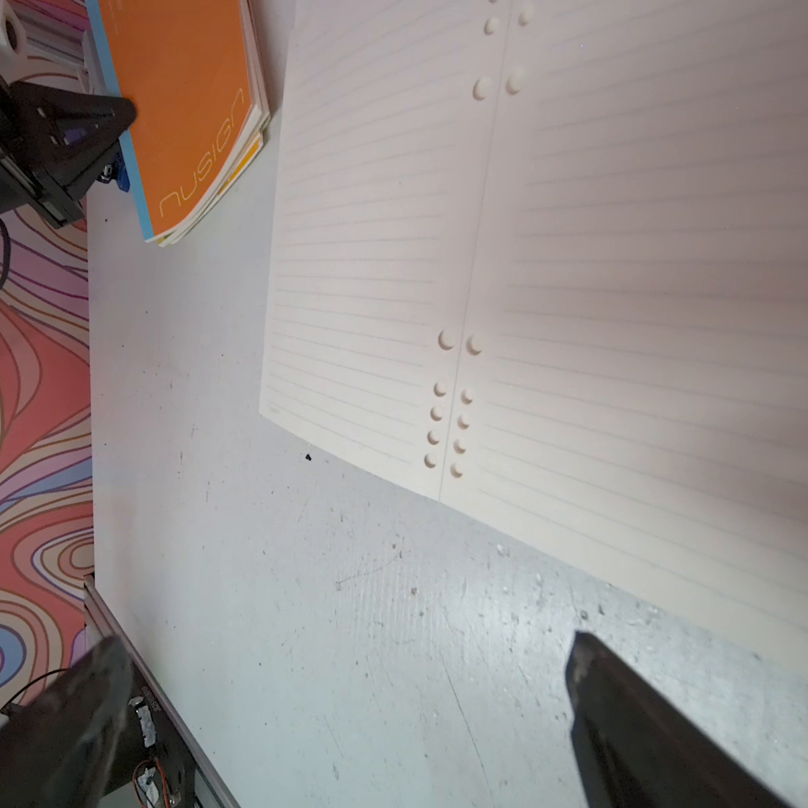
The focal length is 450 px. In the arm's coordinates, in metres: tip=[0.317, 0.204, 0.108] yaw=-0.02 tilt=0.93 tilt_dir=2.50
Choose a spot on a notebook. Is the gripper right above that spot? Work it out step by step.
Notebook: pixel (644, 267)
Going straight down, the gripper lands at: (555, 562)
Error right in the image: about 0.029 m
Error up in the image: about 0.091 m
Image right, in the arm's axes = (cos(yaw), sin(yaw)) = (cos(-0.02), sin(-0.02)) = (1.000, -0.020)
Image up, in the arm's axes = (-sin(yaw), cos(yaw)) = (0.020, 1.000)
Move = error right * image right + error up * image up = 0.029 * (1.000, -0.020) + 0.091 * (0.020, 1.000) = (0.031, 0.090) m
Goal = tip + move = (0.317, 0.204) + (0.031, 0.090) = (0.348, 0.294) m
Distance to move = sqrt(0.031^2 + 0.090^2) = 0.095 m
Lined up (within 0.02 m)? 0.095 >= 0.02, so no
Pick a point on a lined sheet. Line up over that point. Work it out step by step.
Lined sheet: pixel (383, 147)
Going straight down, the gripper lands at: (555, 562)
Error right in the image: about -0.075 m
Error up in the image: about 0.166 m
Image right, in the arm's axes = (cos(yaw), sin(yaw)) = (cos(-0.02), sin(-0.02)) = (1.000, -0.020)
Image up, in the arm's axes = (-sin(yaw), cos(yaw)) = (0.020, 1.000)
Move = error right * image right + error up * image up = -0.075 * (1.000, -0.020) + 0.166 * (0.020, 1.000) = (-0.072, 0.168) m
Goal = tip + move = (0.317, 0.204) + (-0.072, 0.168) = (0.245, 0.372) m
Distance to move = sqrt((-0.072)^2 + 0.168^2) = 0.183 m
Lined up to begin with (within 0.02 m)? 0.183 >= 0.02, so no
